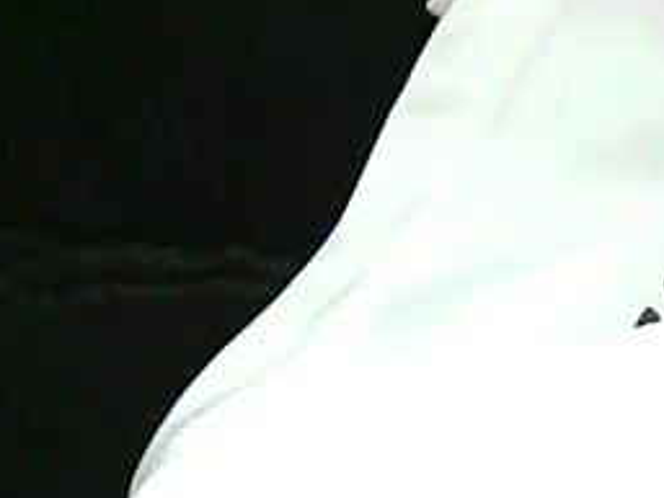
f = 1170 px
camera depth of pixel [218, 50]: 24 centimetres
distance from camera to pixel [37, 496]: 23 centimetres
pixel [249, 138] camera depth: 23 centimetres
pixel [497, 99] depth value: 22 centimetres
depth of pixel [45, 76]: 24 centimetres
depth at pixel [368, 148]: 23 centimetres
